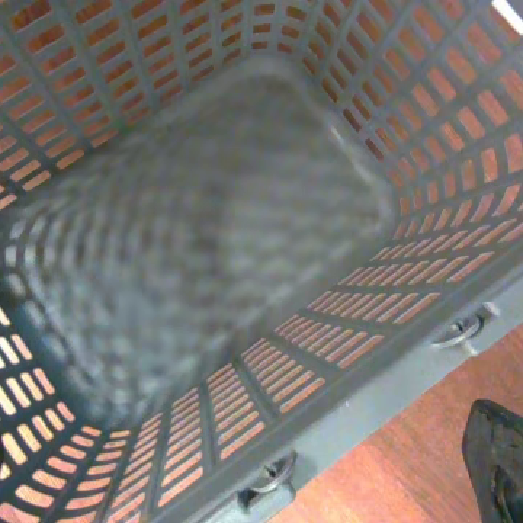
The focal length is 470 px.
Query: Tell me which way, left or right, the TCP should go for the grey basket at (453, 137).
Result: To center on the grey basket at (453, 137), the arm must translate right.
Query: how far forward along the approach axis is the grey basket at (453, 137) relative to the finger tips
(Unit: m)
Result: The axial distance from the jaws to the grey basket at (453, 137) is 0.287 meters.
